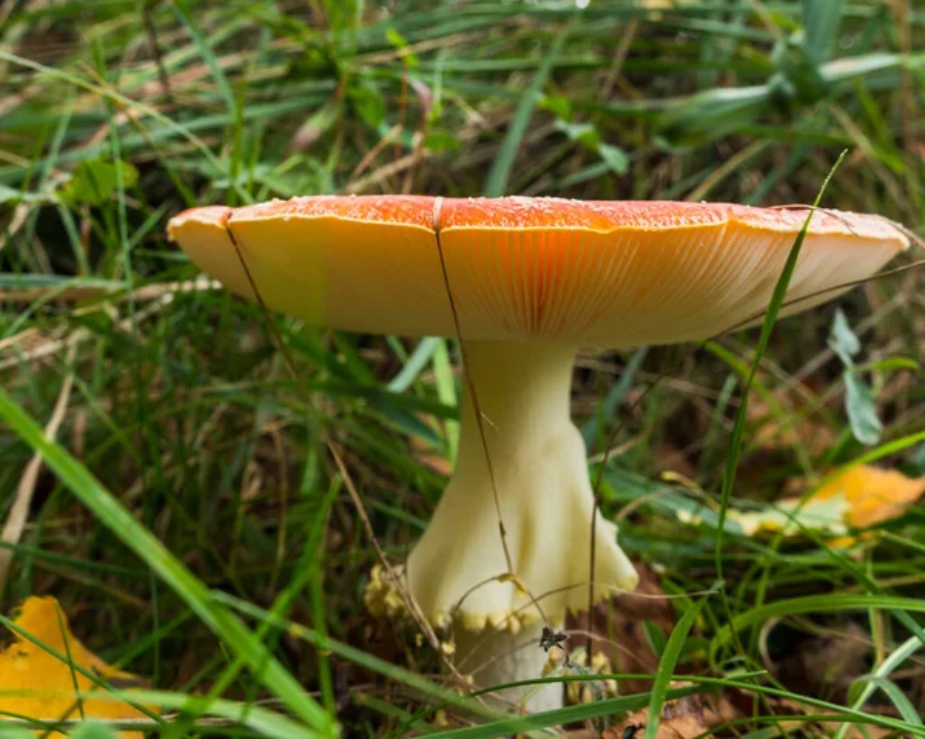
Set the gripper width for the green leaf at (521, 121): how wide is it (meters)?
I'd estimate 0.005 meters.
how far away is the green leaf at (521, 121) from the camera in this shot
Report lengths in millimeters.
Roughly 355 millimeters from the viewpoint.
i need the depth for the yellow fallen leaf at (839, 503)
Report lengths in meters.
0.304 meters from the camera.
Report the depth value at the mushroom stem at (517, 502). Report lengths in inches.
Approximately 9.9 inches.
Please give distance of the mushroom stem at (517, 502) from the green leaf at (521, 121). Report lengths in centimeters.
About 14.3 centimeters apart.
